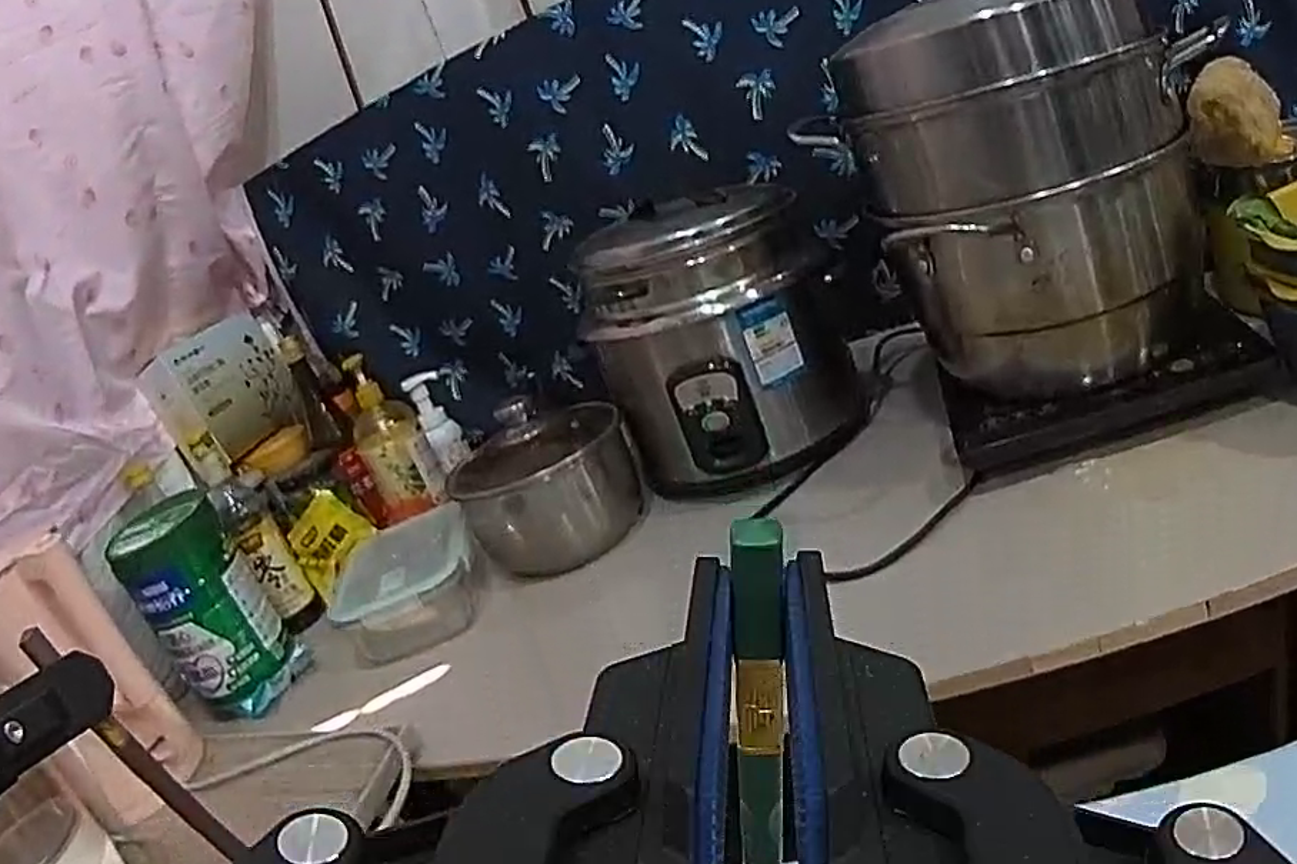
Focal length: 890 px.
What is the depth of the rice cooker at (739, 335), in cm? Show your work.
Actual size ≈ 21.6 cm
Edge pixels: (602, 370), (824, 315)
Size in the image = √((824 − 602)² + (370 − 315)²) = 229 px
Depth = focal length × actual size / size in the image = 890 × 21.6 / 229 = 83.9 cm
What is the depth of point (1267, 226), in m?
0.61
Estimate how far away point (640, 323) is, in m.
0.80
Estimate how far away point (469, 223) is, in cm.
108.2
